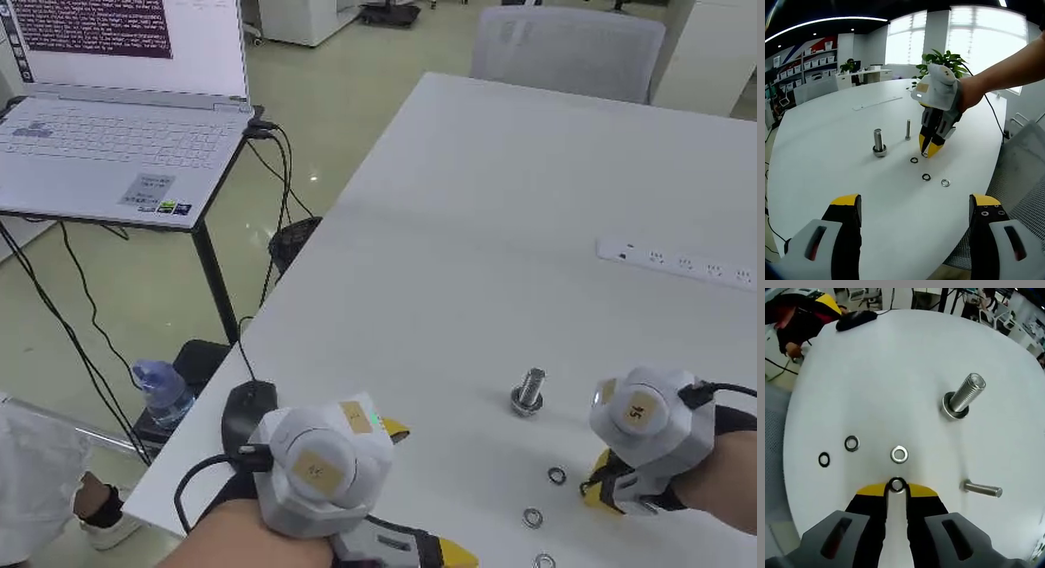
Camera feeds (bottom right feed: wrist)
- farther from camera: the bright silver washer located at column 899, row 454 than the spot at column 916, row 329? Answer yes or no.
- no
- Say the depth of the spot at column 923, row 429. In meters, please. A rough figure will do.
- approximately 0.14 meters
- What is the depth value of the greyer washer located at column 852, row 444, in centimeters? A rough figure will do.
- approximately 13 centimeters
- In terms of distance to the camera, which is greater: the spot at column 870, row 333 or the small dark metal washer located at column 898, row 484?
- the spot at column 870, row 333
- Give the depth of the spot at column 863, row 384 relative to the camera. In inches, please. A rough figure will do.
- approximately 6 inches
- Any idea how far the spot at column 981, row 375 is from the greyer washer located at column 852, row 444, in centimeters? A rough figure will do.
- approximately 24 centimeters
